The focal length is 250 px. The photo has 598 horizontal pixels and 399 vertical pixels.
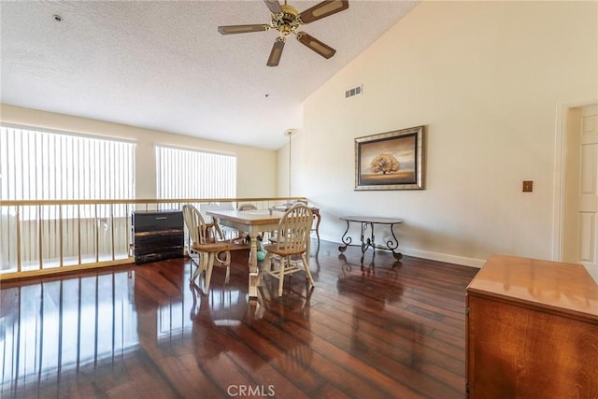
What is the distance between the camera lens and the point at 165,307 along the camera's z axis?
221 centimetres

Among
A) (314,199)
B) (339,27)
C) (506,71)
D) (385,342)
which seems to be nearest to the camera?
(385,342)

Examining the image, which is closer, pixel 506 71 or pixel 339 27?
pixel 506 71

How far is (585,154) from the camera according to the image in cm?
284

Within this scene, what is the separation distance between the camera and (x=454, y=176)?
143 inches

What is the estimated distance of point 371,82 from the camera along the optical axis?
179 inches

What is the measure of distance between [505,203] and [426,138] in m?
1.38

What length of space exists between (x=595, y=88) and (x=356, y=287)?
3.37 metres

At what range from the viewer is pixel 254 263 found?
254cm

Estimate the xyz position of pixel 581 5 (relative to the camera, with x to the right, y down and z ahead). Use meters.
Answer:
(3.09, -2.12, 2.71)

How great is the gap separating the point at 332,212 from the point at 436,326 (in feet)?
11.4

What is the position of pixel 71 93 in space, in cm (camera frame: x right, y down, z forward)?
(-370, -172, 403)

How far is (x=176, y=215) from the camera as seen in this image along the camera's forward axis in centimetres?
404

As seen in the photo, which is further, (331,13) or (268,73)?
(268,73)

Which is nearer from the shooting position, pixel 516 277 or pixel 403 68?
pixel 516 277

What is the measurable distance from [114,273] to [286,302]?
2.44 metres

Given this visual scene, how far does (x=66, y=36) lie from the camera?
300cm

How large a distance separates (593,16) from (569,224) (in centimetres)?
227

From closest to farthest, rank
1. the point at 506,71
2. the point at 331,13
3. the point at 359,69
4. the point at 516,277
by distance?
the point at 516,277, the point at 331,13, the point at 506,71, the point at 359,69

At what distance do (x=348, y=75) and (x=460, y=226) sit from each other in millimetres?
3416

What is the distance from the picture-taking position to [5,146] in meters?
4.14

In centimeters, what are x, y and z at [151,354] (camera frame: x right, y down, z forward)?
(-93, 98, 157)

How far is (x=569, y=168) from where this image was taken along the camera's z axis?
2867 mm
